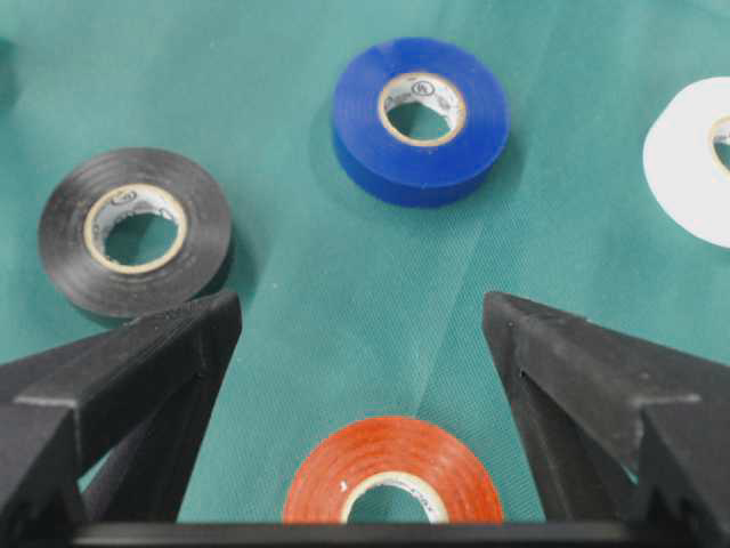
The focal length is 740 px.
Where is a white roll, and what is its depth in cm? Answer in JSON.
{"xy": [688, 179], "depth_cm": 30.7}
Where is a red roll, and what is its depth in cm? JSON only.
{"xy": [406, 453], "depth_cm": 25.3}
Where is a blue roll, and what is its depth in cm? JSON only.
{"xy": [404, 170], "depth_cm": 29.7}
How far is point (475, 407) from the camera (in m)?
0.28
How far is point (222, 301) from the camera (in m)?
0.14
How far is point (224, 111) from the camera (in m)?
0.32
